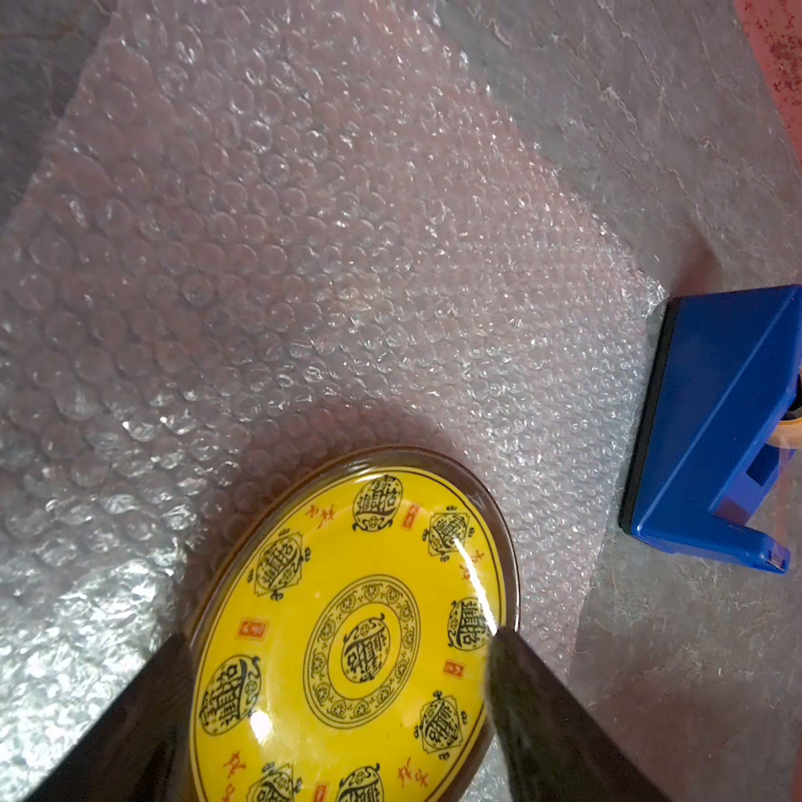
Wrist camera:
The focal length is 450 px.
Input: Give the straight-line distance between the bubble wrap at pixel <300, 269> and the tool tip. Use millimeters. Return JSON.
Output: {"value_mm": 113}
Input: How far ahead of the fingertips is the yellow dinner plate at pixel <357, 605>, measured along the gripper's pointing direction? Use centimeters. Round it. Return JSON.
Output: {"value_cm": 6}
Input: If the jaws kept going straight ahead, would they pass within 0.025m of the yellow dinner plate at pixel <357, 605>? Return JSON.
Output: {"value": false}
